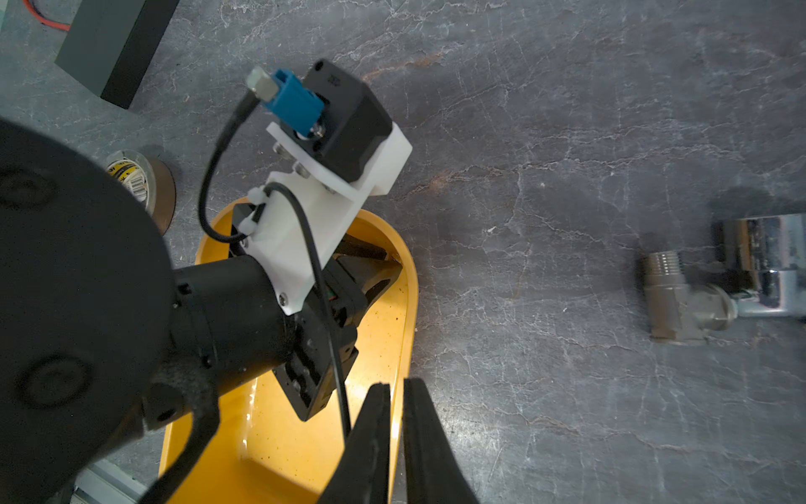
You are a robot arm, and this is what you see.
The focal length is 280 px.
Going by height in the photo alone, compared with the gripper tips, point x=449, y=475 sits lower.
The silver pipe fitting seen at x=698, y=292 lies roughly 194 millimeters from the fingertips.
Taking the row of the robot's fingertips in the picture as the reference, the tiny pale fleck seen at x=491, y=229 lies above it.
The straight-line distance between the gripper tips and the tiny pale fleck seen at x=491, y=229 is 157 millimeters.
